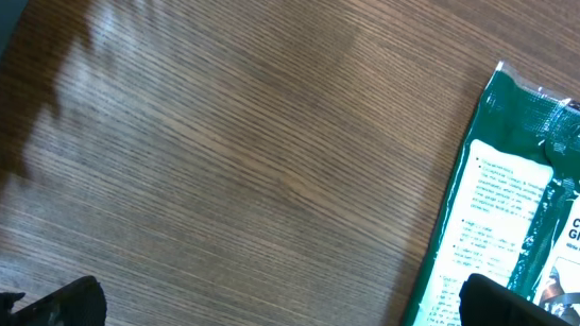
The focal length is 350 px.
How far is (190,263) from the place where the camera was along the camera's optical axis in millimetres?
183

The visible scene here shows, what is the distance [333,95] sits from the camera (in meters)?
0.192

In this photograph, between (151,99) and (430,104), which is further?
(430,104)

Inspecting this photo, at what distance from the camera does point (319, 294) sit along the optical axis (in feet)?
0.639

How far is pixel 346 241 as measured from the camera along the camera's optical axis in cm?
19.6

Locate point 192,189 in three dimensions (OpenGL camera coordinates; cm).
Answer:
(-5.2, -1.4, -18.2)

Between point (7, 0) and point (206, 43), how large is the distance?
0.088m

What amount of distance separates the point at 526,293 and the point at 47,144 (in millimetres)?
280

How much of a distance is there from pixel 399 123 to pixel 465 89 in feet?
0.149

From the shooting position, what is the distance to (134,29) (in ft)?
0.576

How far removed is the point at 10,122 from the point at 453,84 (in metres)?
0.238

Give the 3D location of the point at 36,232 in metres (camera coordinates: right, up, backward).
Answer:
(-0.129, -0.035, -0.171)

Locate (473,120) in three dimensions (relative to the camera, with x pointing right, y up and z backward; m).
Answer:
(0.107, 0.025, -0.203)

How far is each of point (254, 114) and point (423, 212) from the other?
0.113 meters

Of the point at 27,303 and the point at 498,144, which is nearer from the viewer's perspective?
the point at 27,303

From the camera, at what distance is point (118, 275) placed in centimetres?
17.8

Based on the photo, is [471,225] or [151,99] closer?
[151,99]

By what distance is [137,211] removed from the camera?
0.586 ft

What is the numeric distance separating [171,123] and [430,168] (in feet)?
0.485

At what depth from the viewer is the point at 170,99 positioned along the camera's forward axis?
0.589 feet

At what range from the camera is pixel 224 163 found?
185mm
